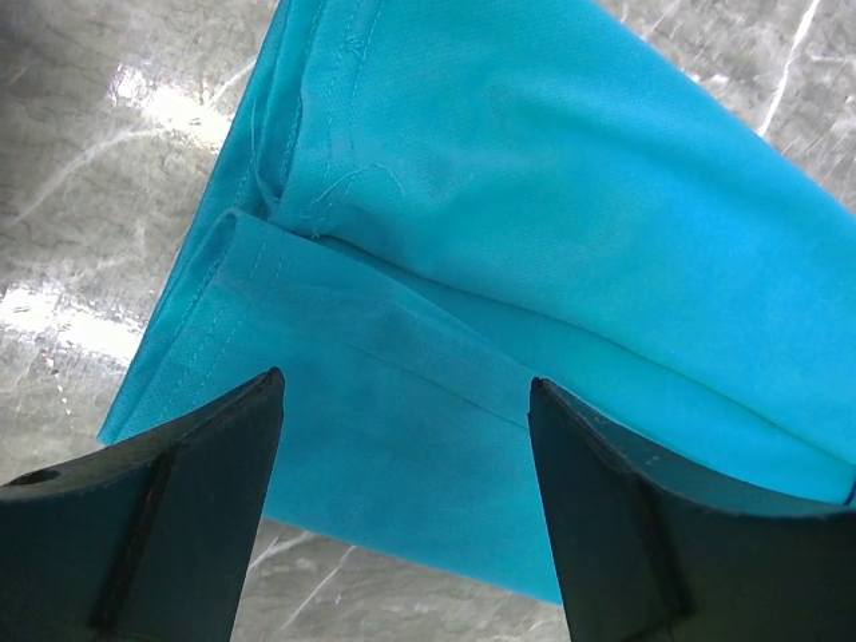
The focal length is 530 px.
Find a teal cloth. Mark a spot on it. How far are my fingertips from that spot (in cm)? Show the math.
Where the fingertips would meet: pixel (405, 386), depth ≈ 14.9 cm
Teal cloth: pixel (468, 199), depth ≈ 19.1 cm
Ahead = object depth - fingertip depth = 19.1 - 14.9 = 4.2 cm
Right of the fingertips ≈ 2.2 cm
Down from the fingertips ≈ -6.3 cm
Total distance = √(ahead² + right² + down²) = √(4.2² + 2.2² + (-6.3)²) = 7.9 cm
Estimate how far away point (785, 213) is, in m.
0.241
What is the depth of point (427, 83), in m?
0.179
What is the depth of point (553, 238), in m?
0.207
